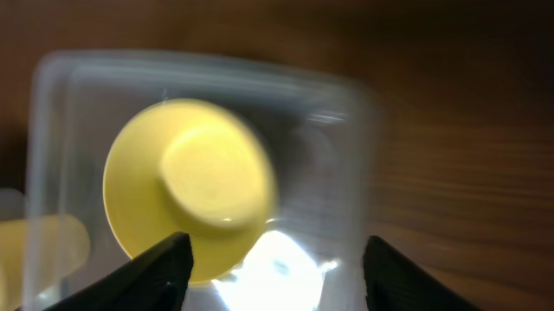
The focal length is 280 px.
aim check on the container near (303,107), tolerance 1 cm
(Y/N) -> N
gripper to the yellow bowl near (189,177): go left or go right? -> left
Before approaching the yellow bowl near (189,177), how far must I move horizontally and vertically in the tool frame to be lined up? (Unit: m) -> 0.066 to the left, 0.034 down
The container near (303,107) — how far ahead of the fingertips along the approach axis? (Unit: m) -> 0.143
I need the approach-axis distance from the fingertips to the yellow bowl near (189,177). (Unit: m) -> 0.116
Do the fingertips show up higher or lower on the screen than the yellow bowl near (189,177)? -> lower
